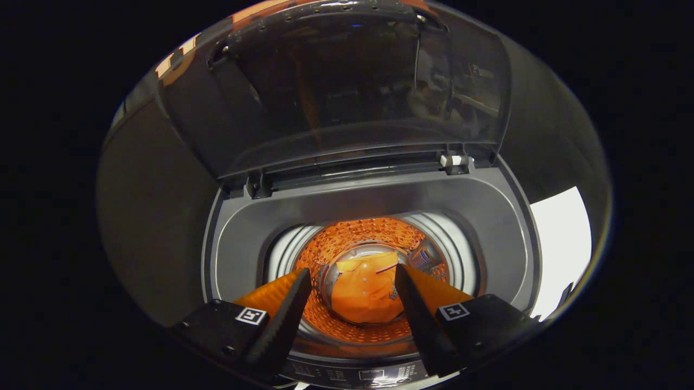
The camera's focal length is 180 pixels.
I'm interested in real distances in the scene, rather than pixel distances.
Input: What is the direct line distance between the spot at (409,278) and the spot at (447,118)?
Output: 194mm
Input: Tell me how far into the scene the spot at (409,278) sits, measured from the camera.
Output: 122mm
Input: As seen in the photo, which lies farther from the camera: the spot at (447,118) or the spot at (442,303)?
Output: the spot at (447,118)
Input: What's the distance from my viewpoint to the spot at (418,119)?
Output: 164mm
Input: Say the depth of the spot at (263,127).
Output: 163mm
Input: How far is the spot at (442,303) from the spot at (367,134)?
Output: 192mm
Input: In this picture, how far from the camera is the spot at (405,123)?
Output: 169mm
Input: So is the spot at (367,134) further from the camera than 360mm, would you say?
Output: no
